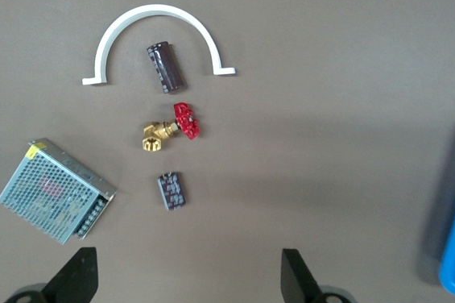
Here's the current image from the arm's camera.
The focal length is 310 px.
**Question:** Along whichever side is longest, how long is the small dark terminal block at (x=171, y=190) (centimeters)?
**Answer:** 5.0 cm

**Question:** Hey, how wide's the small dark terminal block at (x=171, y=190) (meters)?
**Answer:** 0.028 m

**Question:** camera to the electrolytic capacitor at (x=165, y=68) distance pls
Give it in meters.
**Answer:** 0.395 m

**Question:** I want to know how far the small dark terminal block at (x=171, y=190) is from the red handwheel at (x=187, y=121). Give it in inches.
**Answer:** 4.0 in

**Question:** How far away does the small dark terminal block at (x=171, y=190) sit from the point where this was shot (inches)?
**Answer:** 17.0 in

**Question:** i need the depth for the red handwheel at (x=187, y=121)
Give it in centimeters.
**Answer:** 39.4 cm

